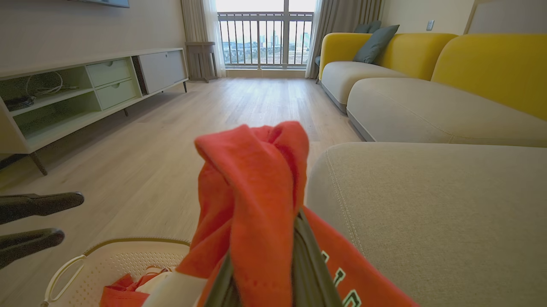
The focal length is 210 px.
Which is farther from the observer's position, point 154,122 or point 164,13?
point 164,13

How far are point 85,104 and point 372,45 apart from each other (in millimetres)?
2708

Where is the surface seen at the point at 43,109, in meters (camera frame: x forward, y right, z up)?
(1.351, -1.529, 0.300)

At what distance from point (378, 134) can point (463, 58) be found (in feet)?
2.838

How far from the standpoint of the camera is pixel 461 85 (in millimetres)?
1327

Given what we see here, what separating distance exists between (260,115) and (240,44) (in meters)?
2.512

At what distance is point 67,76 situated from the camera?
1308 mm

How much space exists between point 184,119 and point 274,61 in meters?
2.634

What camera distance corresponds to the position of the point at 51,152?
1342 mm

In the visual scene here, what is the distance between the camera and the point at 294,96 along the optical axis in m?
2.535

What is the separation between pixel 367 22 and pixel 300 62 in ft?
4.076

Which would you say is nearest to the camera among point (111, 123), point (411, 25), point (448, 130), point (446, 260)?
point (446, 260)

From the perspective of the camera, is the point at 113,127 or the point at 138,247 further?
the point at 113,127

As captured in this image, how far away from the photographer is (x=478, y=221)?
29.3 cm

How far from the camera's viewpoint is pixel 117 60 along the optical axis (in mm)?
1539

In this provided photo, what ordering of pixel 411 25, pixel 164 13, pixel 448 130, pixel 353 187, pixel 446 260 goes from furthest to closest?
1. pixel 164 13
2. pixel 411 25
3. pixel 448 130
4. pixel 353 187
5. pixel 446 260

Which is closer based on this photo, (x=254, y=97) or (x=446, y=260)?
(x=446, y=260)

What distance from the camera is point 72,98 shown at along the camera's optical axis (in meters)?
1.401

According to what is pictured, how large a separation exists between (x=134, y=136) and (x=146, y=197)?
0.808 metres

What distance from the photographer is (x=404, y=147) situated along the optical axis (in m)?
0.513

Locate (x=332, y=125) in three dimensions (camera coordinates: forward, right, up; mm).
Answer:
(1679, 470, 220)

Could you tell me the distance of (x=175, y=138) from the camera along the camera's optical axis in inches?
58.74

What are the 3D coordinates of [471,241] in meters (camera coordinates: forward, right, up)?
(0.269, 0.258, -0.114)
